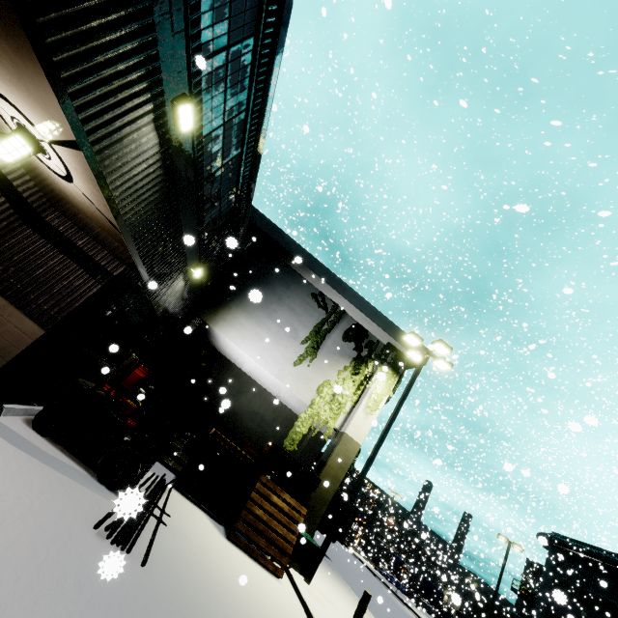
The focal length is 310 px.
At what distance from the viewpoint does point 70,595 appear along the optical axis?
328 centimetres

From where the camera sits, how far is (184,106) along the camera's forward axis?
467 cm

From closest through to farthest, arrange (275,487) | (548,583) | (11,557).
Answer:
(11,557)
(275,487)
(548,583)

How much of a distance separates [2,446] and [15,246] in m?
3.81

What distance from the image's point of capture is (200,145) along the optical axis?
591 cm

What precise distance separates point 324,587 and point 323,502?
2.61 m

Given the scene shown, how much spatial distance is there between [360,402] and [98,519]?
1128cm

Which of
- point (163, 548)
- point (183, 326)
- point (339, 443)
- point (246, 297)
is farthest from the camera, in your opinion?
point (183, 326)

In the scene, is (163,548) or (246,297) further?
(246,297)

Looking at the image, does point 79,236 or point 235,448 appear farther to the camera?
point 235,448

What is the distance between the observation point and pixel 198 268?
1002 cm

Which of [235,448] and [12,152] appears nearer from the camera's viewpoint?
[12,152]

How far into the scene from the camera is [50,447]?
6027 millimetres

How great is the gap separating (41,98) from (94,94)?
0.77 metres

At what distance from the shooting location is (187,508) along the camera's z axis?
8695 mm

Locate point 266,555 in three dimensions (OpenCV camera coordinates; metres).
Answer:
(-1.38, 8.13, 10.19)

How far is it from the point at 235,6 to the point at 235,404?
52.5ft

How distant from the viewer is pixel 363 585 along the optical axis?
21.5 meters

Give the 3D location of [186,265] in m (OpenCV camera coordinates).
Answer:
(-3.72, -1.34, 9.40)

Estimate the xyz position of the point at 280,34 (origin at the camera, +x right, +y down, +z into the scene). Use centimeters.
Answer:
(-50, -482, 542)

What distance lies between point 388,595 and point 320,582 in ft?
76.5

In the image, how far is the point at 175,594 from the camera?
4.63 meters

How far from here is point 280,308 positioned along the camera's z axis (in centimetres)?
1518
